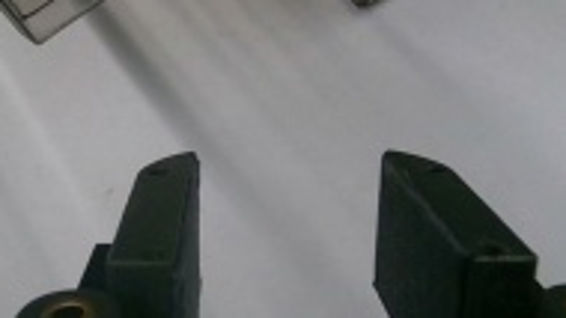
> What is the depth value of the spot at (427,37)? Report lengths in cm. Return JSON.
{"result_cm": 20.2}
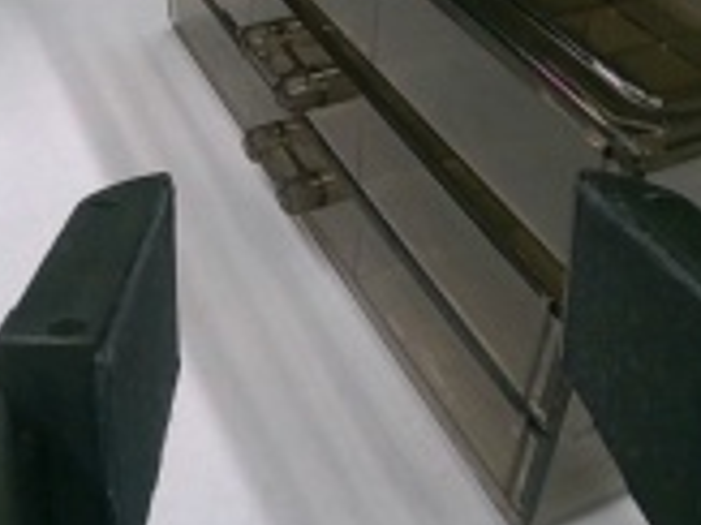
> What is the depth value of the spot at (655,505)? Report lengths in cm. Return JSON.
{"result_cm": 8.6}
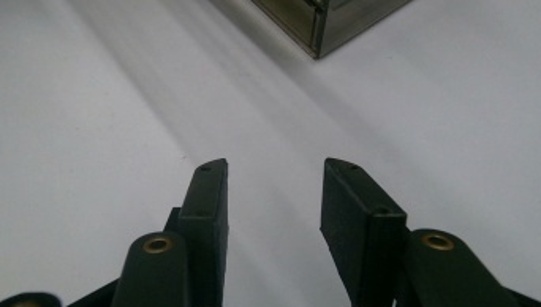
> What is the depth value of the spot at (299,143)? Report lengths in cm. Return JSON.
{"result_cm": 18.4}
